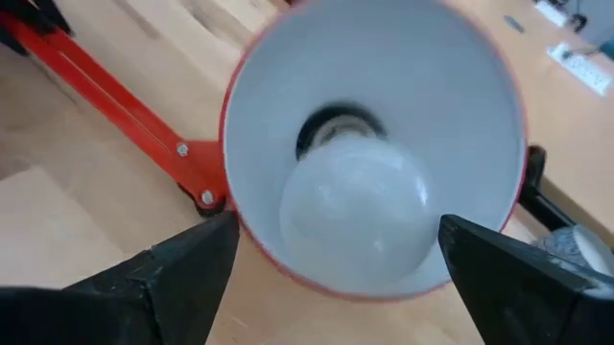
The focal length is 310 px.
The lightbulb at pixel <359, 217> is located 0.7 cm from the end effector's fingertips.
